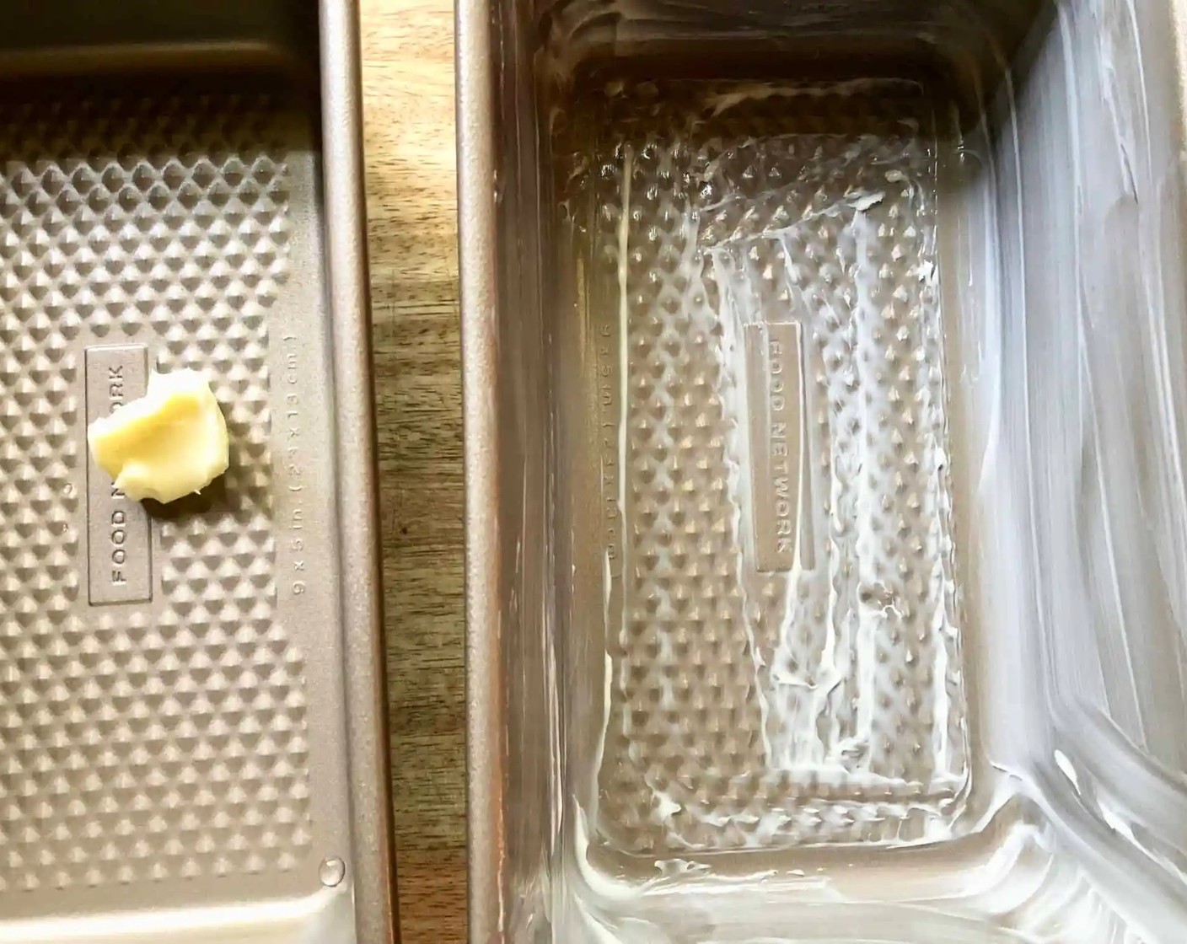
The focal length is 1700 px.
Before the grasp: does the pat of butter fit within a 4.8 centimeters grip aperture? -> yes
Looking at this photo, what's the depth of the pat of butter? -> Estimated at 42.3 centimeters.
